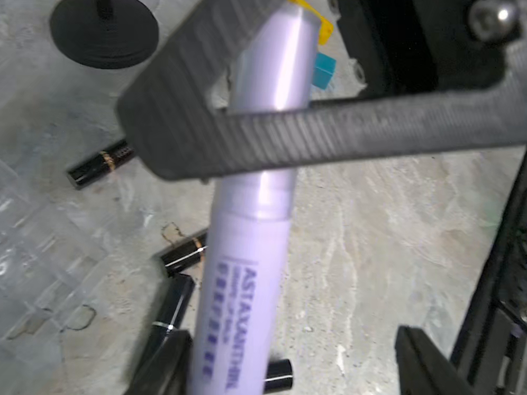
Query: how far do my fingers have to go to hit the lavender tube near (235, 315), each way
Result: Head 0.01m left, 0.03m up and 0.01m back.
